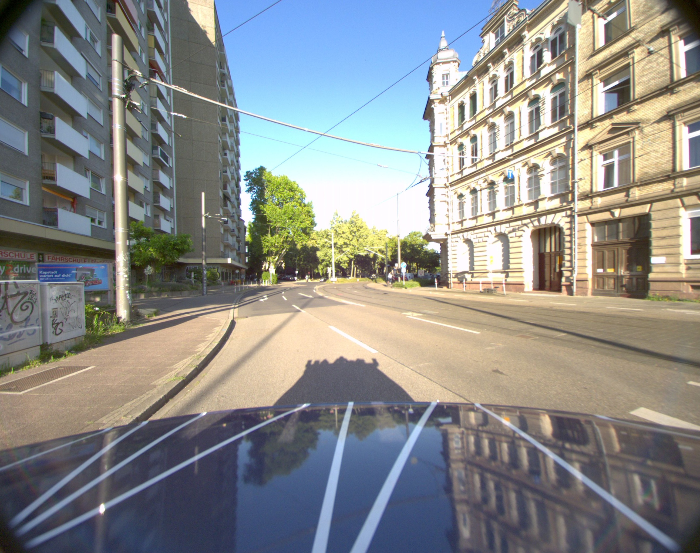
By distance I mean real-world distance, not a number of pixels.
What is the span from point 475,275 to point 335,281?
33326 mm

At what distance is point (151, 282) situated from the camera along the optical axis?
19.1 metres

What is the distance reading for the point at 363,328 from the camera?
7.49 meters

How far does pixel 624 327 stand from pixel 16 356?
13229mm

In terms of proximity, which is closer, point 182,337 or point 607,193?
point 182,337

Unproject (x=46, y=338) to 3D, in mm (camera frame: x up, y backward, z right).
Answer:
(-1061, -4411, -5467)

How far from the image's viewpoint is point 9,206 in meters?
12.7

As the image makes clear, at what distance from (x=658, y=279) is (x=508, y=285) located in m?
6.65

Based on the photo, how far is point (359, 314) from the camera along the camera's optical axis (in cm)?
1026

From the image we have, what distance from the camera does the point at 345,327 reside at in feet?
25.7

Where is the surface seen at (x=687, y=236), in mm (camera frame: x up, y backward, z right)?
(1756, -10226, 13976)

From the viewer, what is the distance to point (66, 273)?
7962mm

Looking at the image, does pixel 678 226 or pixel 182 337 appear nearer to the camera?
pixel 182 337

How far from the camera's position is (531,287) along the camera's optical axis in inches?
639

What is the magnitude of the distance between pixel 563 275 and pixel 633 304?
3.46m

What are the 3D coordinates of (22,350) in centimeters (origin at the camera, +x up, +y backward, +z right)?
(-117, -402, -538)

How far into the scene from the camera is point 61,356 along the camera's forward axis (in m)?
4.70

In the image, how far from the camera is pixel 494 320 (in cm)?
824

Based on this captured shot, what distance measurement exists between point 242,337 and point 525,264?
17127 millimetres

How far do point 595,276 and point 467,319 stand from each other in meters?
9.94

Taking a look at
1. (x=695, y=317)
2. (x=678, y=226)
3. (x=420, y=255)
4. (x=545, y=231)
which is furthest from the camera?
(x=420, y=255)

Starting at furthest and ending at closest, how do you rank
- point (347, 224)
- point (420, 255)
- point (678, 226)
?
point (420, 255) > point (347, 224) > point (678, 226)

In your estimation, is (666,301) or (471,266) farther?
(471,266)
